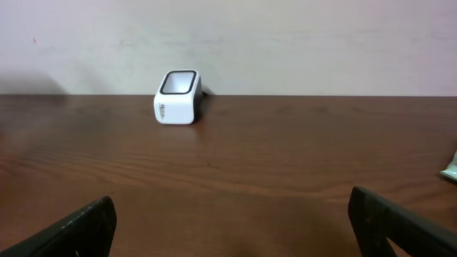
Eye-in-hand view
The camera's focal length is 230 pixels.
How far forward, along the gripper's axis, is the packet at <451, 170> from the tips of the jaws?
7.6 inches

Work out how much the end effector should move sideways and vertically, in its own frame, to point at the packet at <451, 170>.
Right 12.1 inches, then down 4.4 inches

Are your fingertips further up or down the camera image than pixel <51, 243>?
Up

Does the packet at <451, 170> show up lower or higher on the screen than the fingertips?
Higher

